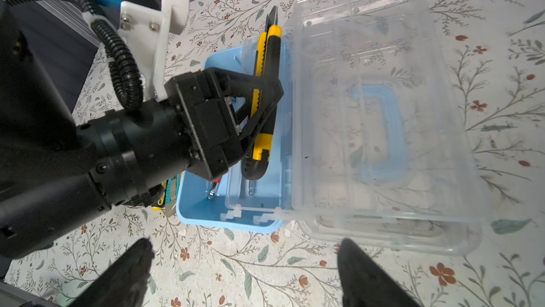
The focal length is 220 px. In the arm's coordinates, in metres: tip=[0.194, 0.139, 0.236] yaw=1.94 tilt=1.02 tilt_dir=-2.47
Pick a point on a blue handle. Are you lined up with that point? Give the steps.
Blue handle: pixel (380, 131)
Spot straight below the gripper: (321, 249)
Offset right in the image ≈ 0.100 m
Offset up in the image ≈ 0.131 m
Image right, in the arm's axes = (cos(yaw), sin(yaw)) = (cos(1.94), sin(1.94)) = (-0.361, 0.933)
Image up, in the arm's axes = (-sin(yaw), cos(yaw)) = (-0.933, -0.361)
Move = offset right · image right + offset up · image up = 0.100 · (-0.361, 0.933) + 0.131 · (-0.933, -0.361) = (-0.158, 0.046) m
New position = tip + move = (0.194, 0.139) + (-0.158, 0.046) = (0.036, 0.185) m
Distance to move = √((-0.158)² + 0.046²) = 0.165 m
Lined up (within 0.02 m)? 0.165 ≥ 0.02, so no
